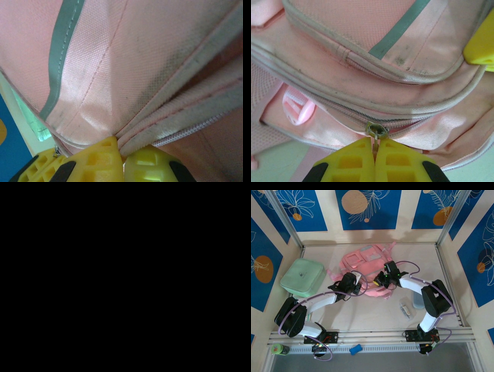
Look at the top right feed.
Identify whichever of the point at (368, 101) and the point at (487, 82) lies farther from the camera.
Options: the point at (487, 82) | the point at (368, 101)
the point at (487, 82)

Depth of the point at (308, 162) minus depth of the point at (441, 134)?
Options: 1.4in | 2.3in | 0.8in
2.3in

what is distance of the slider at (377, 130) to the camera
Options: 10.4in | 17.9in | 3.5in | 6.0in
3.5in

